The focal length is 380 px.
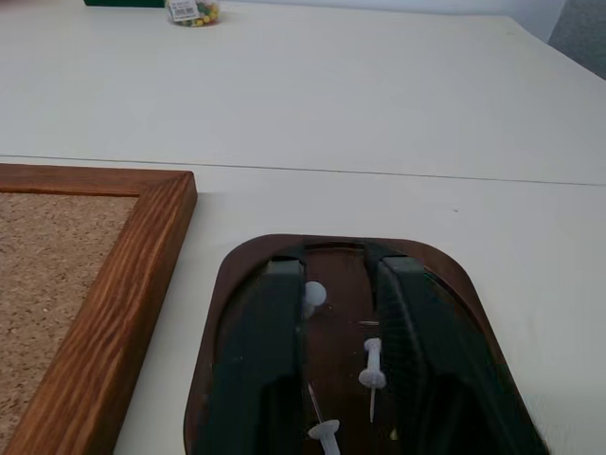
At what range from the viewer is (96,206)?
158 mm

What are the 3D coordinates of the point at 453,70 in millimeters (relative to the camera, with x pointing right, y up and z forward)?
(149, 148, 349)

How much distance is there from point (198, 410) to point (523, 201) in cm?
19.2

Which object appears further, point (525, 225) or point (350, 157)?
point (350, 157)

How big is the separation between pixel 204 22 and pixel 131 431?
1.380 ft

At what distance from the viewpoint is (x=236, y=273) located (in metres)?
0.14

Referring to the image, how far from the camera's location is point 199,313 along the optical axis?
0.439 ft

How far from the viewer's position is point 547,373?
127 mm

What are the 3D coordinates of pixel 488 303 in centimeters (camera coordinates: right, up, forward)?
(7.7, -3.1, 14.8)

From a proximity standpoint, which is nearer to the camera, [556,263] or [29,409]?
[29,409]

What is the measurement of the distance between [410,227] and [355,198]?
3.2 centimetres

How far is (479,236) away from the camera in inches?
6.98

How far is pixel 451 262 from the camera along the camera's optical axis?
0.500 feet

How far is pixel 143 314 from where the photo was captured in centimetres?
12.2

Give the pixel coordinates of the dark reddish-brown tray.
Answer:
(222, 314)

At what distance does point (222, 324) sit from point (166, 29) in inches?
14.72

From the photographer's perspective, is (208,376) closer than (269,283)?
No

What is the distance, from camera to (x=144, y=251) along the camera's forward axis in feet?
0.45
